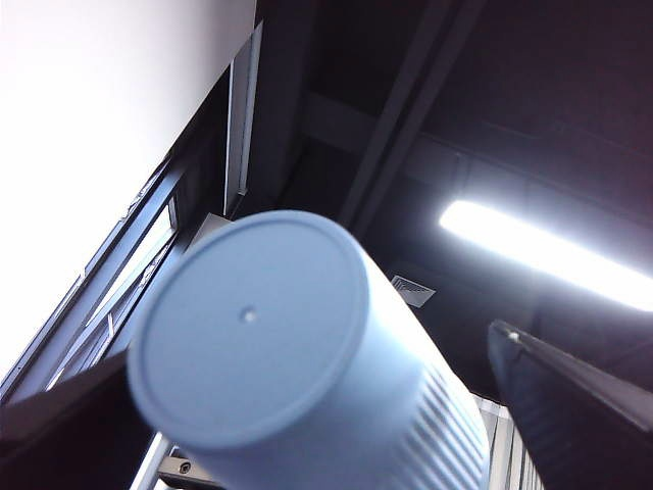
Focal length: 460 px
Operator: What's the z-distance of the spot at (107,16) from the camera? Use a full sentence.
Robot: From the viewpoint of this photo, the spot at (107,16) is 1099 mm away.
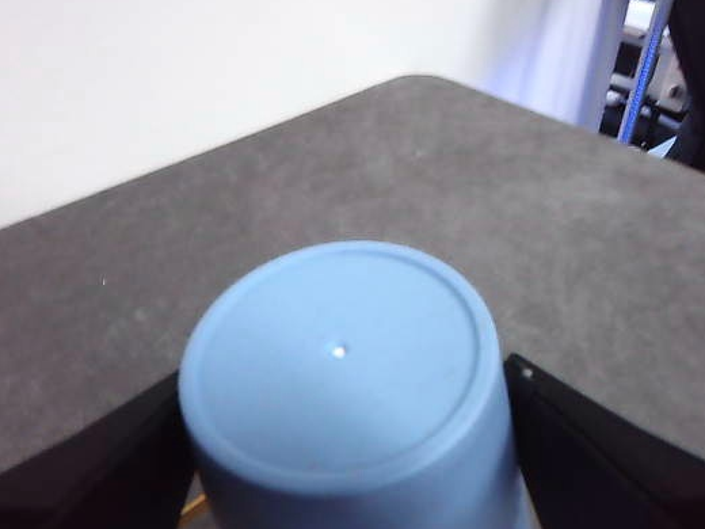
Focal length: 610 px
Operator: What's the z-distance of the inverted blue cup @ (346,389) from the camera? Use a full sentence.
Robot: From the viewpoint of this photo, the inverted blue cup @ (346,389) is 98 mm away.
